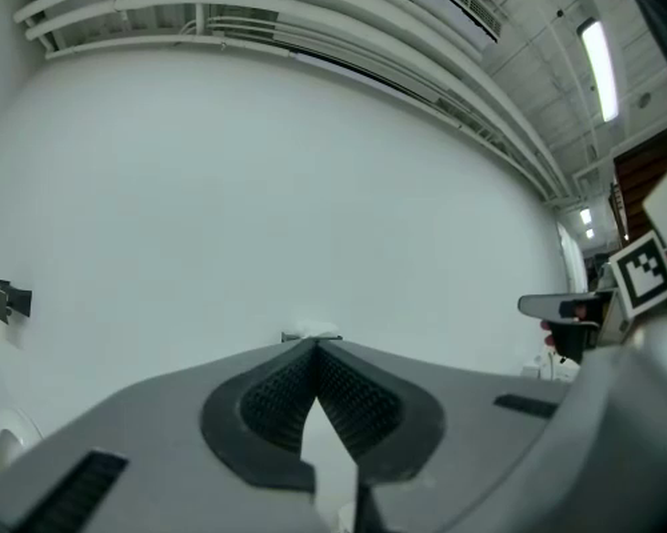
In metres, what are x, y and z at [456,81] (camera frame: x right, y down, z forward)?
(0.809, -1.093, 0.844)

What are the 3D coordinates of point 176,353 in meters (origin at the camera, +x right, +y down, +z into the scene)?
(-0.444, 0.273, 0.474)

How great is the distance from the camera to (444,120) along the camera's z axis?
1.136 meters

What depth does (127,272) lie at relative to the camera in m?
0.436

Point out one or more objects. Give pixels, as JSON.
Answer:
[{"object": "roll", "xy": [311, 331]}]

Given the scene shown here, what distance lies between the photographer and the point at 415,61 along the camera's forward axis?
2.493 feet

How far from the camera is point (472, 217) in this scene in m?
1.118

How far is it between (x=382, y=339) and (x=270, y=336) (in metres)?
0.404

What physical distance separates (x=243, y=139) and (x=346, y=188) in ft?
1.510

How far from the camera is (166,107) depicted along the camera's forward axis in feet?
1.672

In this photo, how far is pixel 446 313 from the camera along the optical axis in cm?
89.5

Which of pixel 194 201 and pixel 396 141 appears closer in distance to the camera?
pixel 194 201

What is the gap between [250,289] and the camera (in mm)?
586

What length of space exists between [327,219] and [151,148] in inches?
28.88

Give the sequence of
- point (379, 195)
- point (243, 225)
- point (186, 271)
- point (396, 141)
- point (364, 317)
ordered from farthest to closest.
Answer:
point (396, 141) > point (379, 195) > point (364, 317) > point (243, 225) > point (186, 271)

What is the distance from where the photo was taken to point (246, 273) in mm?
587

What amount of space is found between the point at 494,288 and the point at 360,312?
97.2 cm
